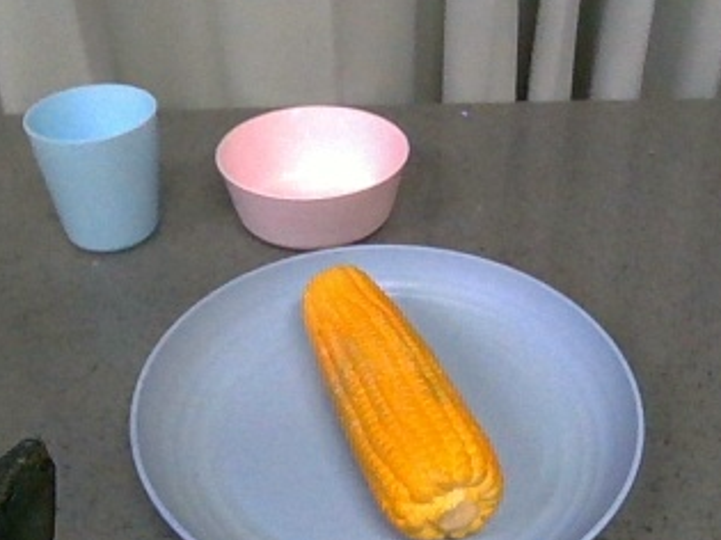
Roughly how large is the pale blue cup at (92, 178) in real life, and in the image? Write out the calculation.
Physical span ≈ 10.2 cm
Opposite edges: (89, 85), (96, 250)
Span in pixels = √((96 - 89)² + (250 - 85)²) = 165 px
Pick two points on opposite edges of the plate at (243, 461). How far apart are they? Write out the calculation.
Physical span ≈ 21.5 cm
Opposite edges: (131, 431), (642, 431)
Span in pixels = 642 - 131 = 511 px
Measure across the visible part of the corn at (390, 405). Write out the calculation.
Physical span ≈ 4.9 cm
Opposite edges: (343, 429), (448, 377)
Span in pixels = √((448 - 343)² + (429 - 377)²) = 117 px
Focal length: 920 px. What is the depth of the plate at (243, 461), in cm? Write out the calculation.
Distance from the camera = focal length · physical span / span in pixels = 920 · 21.5 / 511 = 38.7 cm
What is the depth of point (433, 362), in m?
0.396
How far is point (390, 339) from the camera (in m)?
0.402
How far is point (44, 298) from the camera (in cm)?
51.2
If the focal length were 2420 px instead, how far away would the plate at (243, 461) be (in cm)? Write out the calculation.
Distance from the camera = focal length · physical span / span in pixels = 2420 · 21.5 / 511 = 101.8 cm
